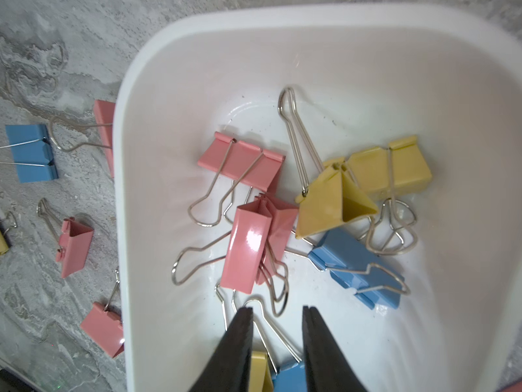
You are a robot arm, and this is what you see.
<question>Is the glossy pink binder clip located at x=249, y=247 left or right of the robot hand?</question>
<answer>left</answer>
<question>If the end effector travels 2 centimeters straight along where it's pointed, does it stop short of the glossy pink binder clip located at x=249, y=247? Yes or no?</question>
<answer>yes</answer>
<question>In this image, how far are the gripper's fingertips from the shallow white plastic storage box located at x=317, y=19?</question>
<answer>4.2 inches</answer>
